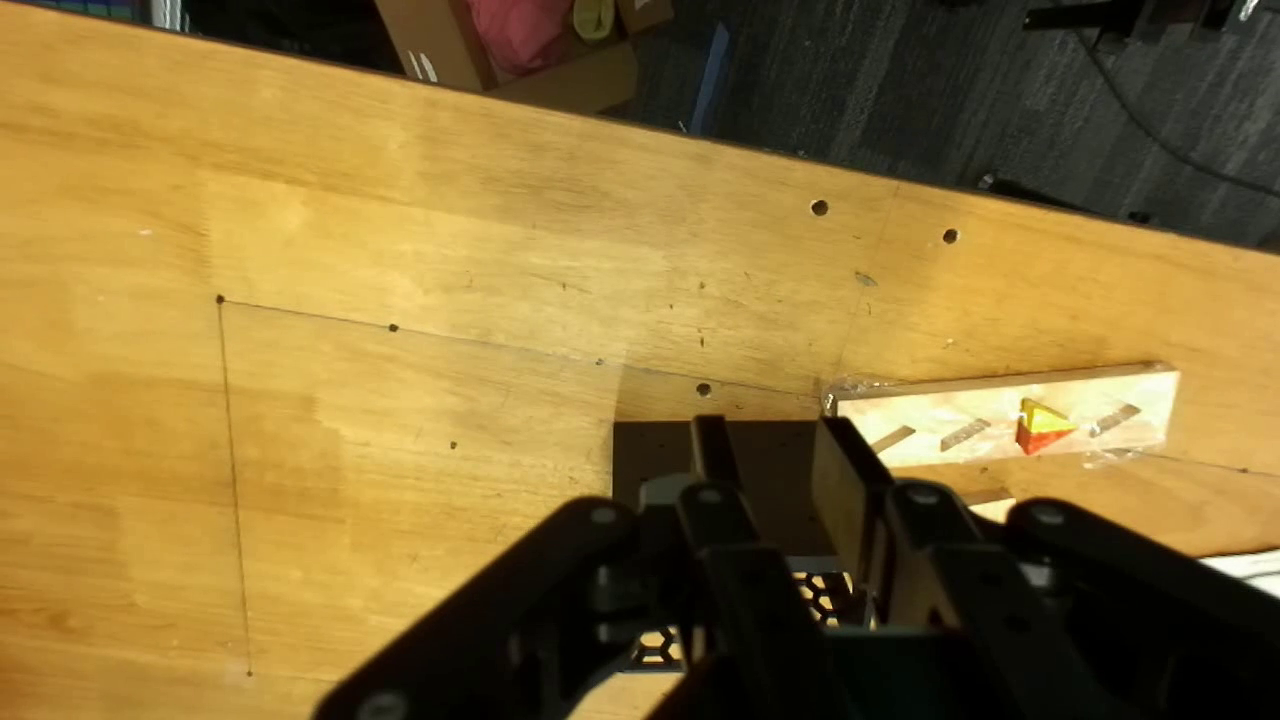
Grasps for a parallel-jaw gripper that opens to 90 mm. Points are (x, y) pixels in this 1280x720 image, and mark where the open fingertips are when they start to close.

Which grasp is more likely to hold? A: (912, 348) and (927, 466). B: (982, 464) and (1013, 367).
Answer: B

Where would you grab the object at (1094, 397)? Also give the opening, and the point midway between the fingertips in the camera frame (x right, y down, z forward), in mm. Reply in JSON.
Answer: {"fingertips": [[992, 464], [1006, 362]], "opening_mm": 75, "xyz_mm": [232, 33, 478]}

